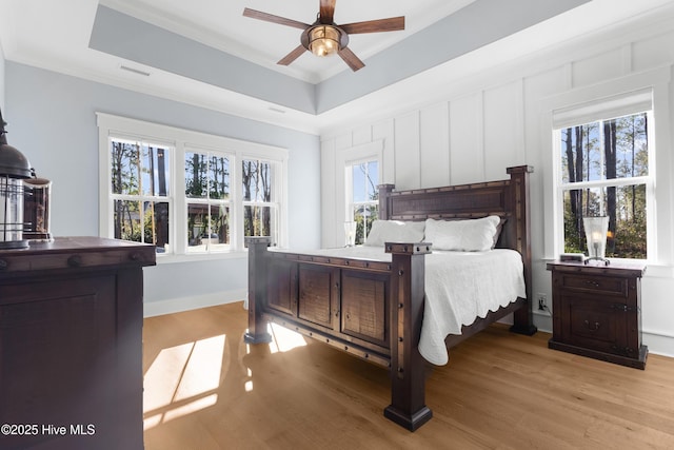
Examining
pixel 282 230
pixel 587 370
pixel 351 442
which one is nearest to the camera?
pixel 351 442

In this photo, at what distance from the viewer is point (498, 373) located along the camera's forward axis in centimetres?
242

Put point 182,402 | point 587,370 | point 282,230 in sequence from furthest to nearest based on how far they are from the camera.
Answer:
point 282,230 → point 587,370 → point 182,402

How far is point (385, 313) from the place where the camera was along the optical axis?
79.0 inches

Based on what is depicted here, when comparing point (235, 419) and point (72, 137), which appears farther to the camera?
point (72, 137)

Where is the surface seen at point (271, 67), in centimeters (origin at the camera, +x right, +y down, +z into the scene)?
(-91, -218, 455)

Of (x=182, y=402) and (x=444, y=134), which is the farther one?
(x=444, y=134)

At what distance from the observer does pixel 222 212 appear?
4801 millimetres

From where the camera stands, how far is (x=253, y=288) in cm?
309

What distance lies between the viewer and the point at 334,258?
2348 mm

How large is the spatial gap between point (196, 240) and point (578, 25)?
481 cm

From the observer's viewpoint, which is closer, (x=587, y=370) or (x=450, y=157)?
(x=587, y=370)

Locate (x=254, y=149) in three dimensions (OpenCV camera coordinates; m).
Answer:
(-1.27, -1.17, 5.05)

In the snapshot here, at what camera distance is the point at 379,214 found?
4.70m

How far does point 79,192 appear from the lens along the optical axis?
3.60 meters

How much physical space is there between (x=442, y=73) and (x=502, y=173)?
132cm

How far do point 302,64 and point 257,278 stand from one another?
10.4ft

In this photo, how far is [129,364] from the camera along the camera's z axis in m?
1.11

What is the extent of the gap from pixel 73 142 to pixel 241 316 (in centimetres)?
267

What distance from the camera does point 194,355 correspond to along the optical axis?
277 cm

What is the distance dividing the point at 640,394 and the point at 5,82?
5834mm

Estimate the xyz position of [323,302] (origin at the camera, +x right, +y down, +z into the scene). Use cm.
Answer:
(-10, 58, 245)

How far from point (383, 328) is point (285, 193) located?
3860 mm
